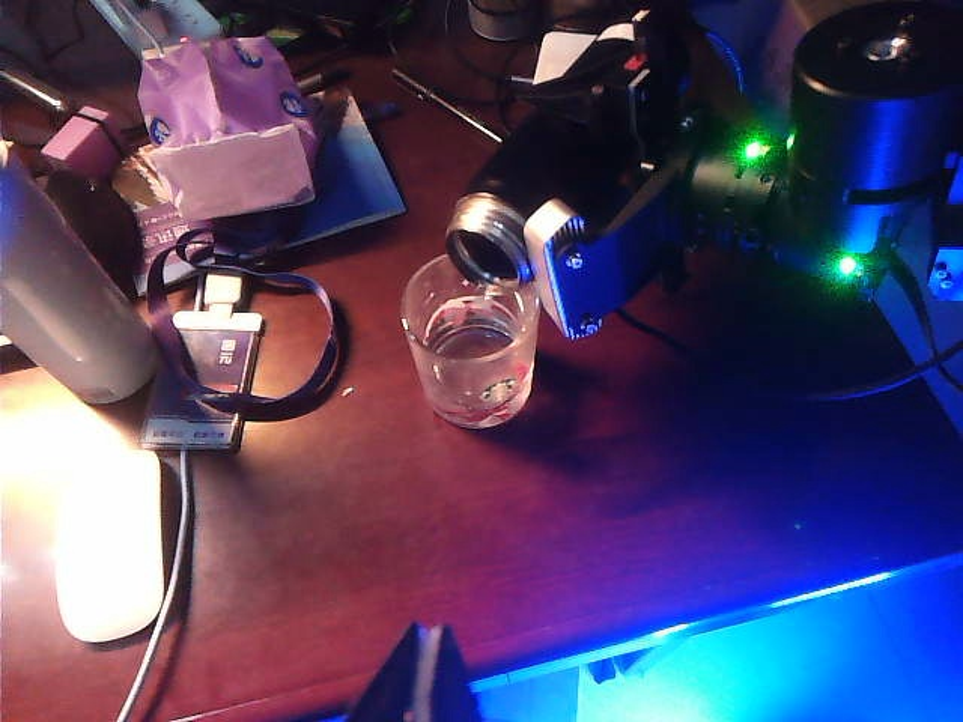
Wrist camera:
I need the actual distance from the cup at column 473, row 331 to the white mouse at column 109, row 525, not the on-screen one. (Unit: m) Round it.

0.25 meters

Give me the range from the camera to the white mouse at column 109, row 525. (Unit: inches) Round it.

16 inches

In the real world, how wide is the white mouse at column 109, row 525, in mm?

63 millimeters

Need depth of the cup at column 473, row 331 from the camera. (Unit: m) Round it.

0.44 meters

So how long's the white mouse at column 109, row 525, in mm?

107 millimeters

